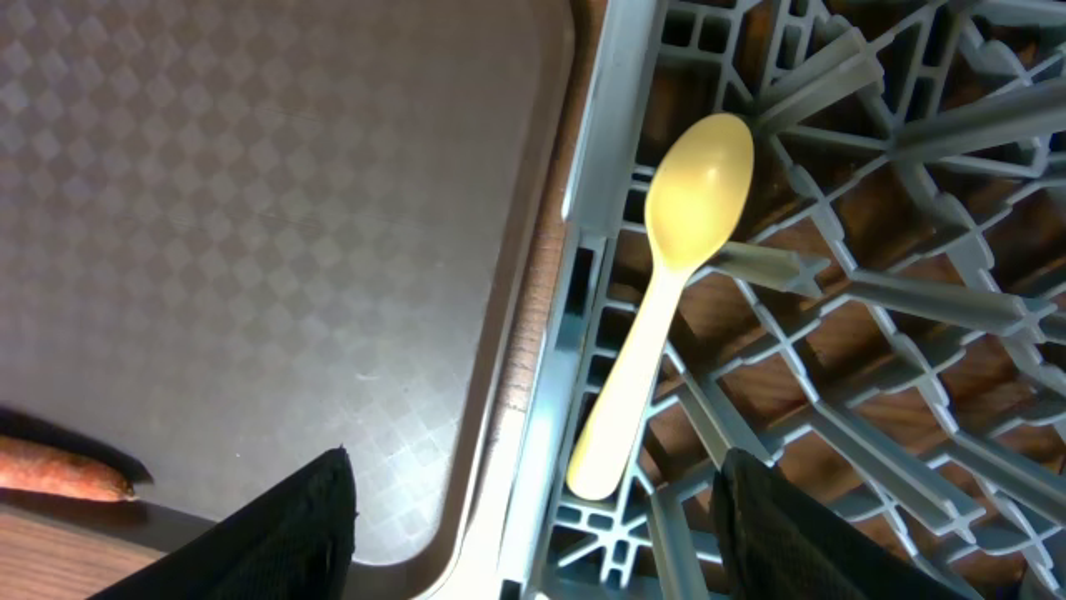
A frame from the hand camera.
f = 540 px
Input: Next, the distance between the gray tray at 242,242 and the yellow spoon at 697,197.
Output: 19.6 centimeters
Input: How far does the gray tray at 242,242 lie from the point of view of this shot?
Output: 24.3 centimeters
